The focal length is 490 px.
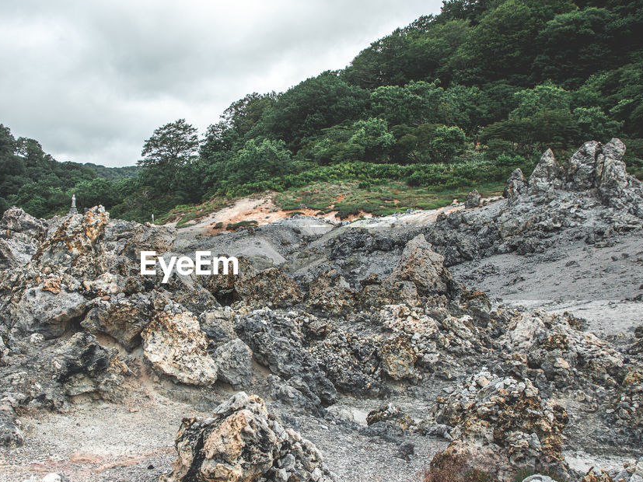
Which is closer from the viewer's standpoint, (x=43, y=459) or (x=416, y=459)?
(x=43, y=459)

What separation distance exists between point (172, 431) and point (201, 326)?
3.92m

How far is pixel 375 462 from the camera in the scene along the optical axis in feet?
25.1

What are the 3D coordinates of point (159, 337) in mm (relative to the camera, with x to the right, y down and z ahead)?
(-3455, 2044, 9947)

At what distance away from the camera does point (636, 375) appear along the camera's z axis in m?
10.7

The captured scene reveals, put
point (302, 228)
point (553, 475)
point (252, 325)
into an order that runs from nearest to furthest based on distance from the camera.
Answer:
point (553, 475)
point (252, 325)
point (302, 228)

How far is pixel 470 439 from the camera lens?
7.85m

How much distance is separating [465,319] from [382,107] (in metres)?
53.6

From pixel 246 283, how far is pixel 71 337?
7359 mm

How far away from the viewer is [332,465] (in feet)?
24.0

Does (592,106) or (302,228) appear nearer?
(302,228)

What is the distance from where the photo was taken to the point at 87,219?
13903 millimetres

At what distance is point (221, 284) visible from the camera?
17.0 m

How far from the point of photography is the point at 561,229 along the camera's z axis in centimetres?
2819

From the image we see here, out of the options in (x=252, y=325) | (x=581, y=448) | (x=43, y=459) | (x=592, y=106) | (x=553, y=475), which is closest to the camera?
(x=43, y=459)

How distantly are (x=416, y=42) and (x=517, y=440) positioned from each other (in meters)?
83.1

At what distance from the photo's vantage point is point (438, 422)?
9.32 metres

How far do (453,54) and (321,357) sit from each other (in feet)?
257

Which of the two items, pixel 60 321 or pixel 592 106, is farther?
pixel 592 106

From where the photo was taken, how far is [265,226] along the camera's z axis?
121 ft

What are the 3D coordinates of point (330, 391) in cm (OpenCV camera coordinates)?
(17, 341, 1094)

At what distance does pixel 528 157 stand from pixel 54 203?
56.1 metres

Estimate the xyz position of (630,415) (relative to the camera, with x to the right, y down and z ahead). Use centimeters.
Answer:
(576, 331, 977)
